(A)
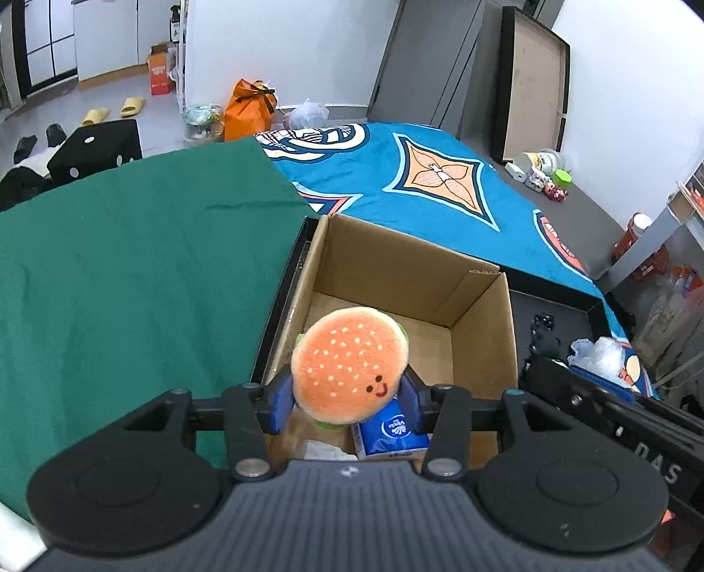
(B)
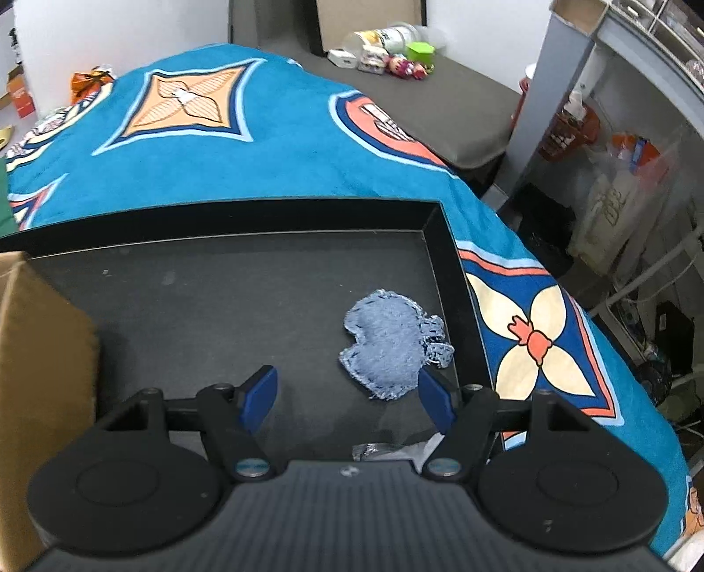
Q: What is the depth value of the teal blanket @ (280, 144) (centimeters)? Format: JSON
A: {"value_cm": 27.9}
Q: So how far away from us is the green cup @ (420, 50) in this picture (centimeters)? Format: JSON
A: {"value_cm": 47.3}
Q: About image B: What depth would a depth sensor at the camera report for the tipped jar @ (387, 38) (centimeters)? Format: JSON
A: {"value_cm": 46.8}
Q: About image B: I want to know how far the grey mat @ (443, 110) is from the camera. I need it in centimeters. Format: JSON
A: {"value_cm": 42.6}
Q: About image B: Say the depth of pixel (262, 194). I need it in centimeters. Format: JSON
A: {"value_cm": 24.8}
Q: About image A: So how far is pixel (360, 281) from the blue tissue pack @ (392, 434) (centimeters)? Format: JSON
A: {"value_cm": 13.3}
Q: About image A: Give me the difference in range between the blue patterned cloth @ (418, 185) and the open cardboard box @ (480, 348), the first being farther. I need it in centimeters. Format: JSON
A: {"value_cm": 22.3}
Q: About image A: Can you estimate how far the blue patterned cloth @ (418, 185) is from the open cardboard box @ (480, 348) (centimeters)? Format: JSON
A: {"value_cm": 30.6}
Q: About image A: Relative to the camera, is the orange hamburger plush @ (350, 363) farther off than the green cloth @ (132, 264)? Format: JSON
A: {"value": false}
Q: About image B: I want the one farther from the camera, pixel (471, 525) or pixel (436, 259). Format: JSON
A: {"value": "pixel (436, 259)"}
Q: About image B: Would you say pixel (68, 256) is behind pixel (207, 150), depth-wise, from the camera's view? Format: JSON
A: {"value": false}
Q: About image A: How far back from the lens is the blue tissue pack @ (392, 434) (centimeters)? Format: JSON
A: {"value_cm": 21.0}
